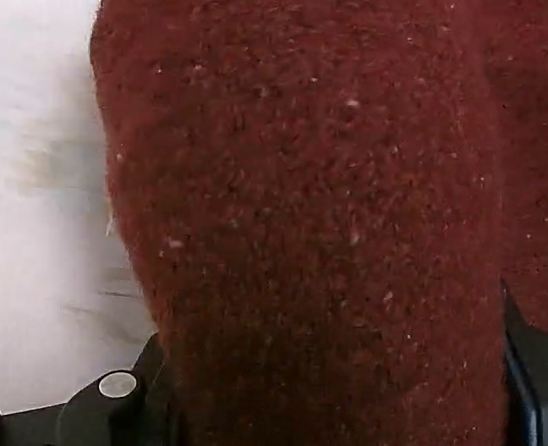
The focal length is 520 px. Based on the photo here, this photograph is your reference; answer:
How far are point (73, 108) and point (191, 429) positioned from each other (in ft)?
0.593

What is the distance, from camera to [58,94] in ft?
0.716

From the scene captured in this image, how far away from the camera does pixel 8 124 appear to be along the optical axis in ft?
0.690

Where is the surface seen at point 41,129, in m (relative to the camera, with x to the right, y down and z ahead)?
(-0.105, -0.037, 0.213)

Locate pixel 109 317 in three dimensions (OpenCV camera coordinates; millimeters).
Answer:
(-66, 39, 198)

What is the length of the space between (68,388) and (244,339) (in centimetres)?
15.2

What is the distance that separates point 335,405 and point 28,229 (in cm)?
17.5

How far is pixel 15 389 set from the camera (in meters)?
0.184

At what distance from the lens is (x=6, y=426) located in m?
0.075

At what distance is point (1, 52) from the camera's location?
0.217 metres

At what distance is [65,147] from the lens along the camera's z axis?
0.213 m

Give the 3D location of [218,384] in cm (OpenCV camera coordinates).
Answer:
(-0.8, 2.3, 7.1)

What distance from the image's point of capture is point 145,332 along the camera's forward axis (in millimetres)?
199

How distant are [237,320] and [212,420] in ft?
0.056

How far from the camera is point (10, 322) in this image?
0.190 m

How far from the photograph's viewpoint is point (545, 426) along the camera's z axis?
6.6 cm
